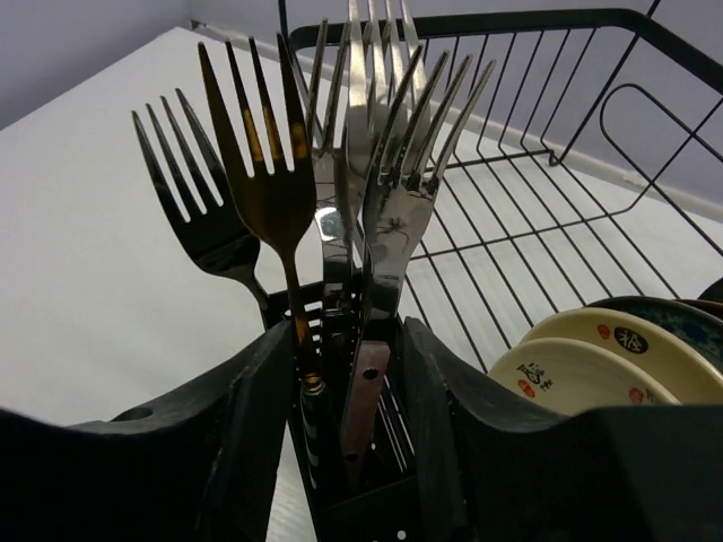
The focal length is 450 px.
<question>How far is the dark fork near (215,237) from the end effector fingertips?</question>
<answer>5 centimeters.</answer>
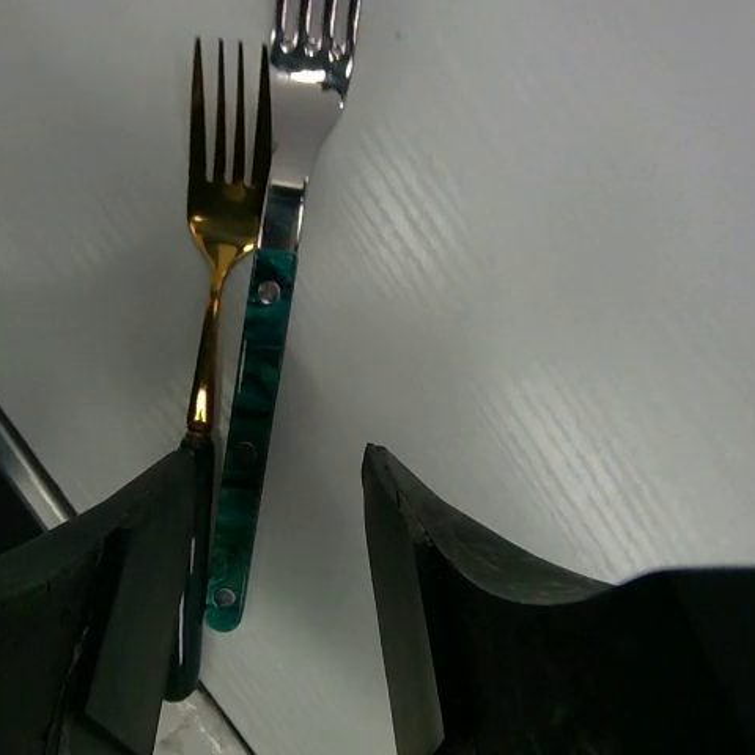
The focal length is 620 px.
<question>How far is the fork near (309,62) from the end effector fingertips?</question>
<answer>11 centimeters.</answer>
